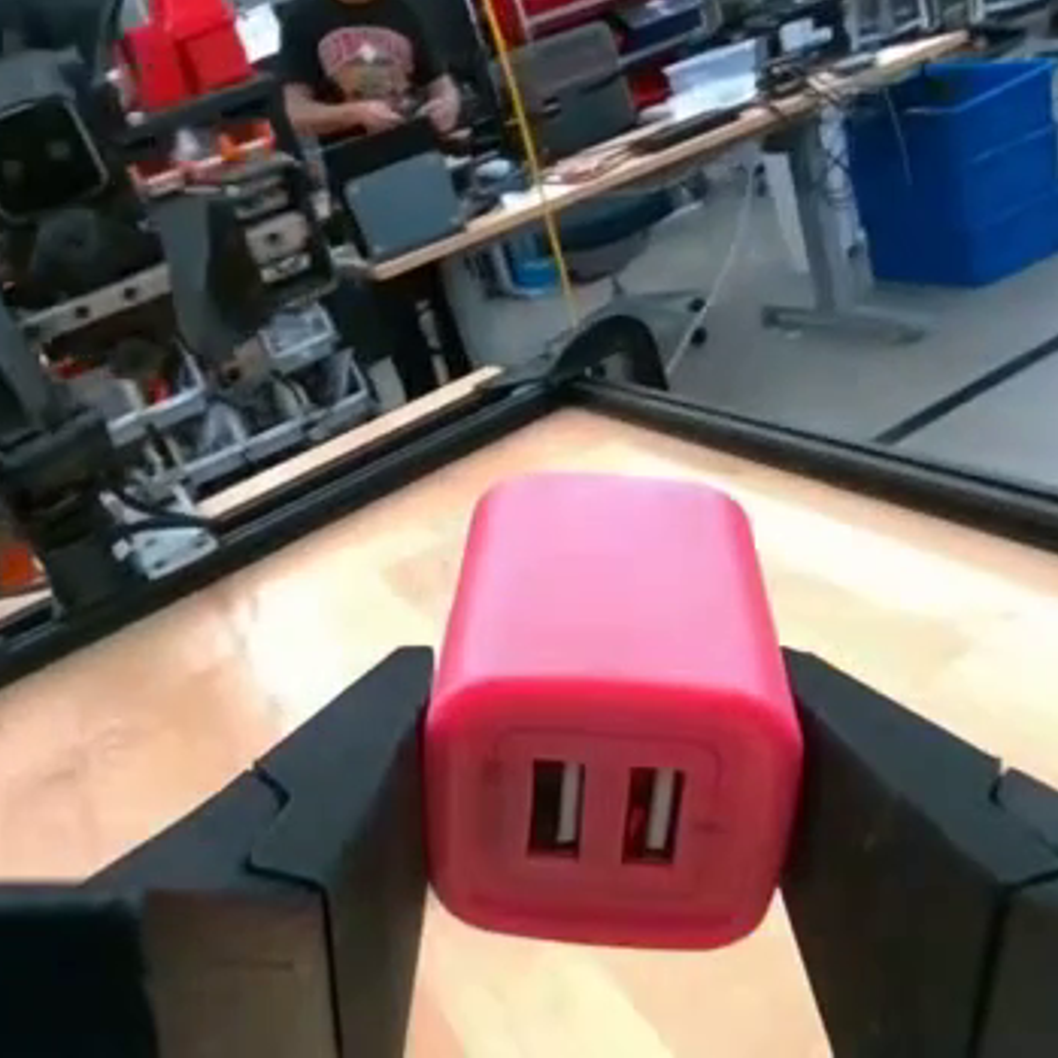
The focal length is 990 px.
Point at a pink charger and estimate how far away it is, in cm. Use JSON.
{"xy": [613, 704], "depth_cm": 8.0}
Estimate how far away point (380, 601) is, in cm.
56.2
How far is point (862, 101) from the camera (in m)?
3.050
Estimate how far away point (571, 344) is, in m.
0.743
